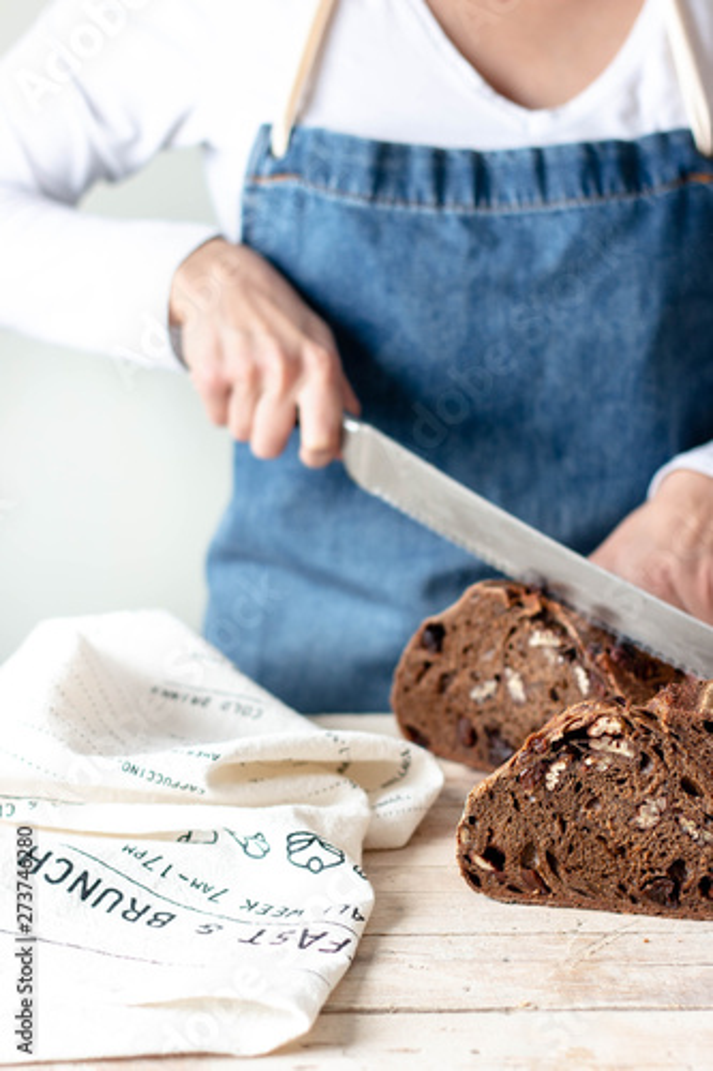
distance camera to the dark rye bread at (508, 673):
80 cm
